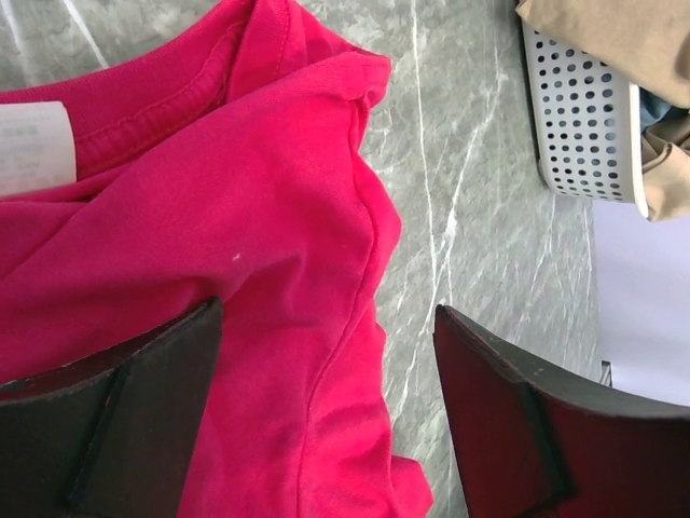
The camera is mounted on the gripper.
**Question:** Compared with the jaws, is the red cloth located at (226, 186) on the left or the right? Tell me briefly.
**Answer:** Left, I think.

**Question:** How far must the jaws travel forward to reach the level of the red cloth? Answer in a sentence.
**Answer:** The red cloth is 2.8 centimeters ahead.

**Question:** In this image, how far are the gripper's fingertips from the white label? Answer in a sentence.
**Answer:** The fingertips are 9.7 centimeters from the white label.

